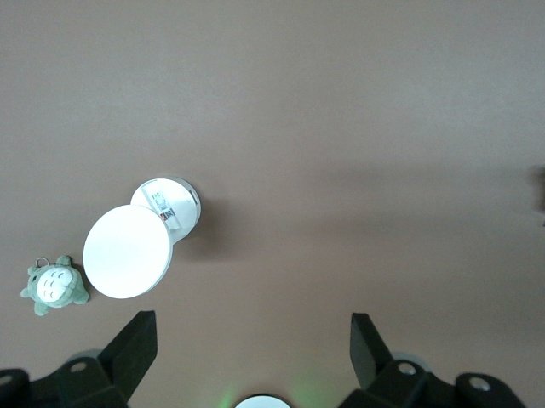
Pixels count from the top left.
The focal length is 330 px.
Distance of the spot at (162, 363) from the lens? Give it in inches. -> approx. 27.2 inches
the depth at the spot at (167, 43)? Give it in inches. -> approx. 21.8 inches
How far off is the spot at (131, 189) from the spot at (305, 203)? Give it in inches. -> approx. 12.7 inches
The spot at (394, 372) is how far from the camera? Give it in inches. -> approx. 4.0 inches
Could you check which is nearer to the camera, the spot at (131, 189) or the spot at (493, 382)? -> the spot at (493, 382)
I'd like the distance from the camera to the spot at (408, 388). Give it in inches. -> approx. 3.7 inches
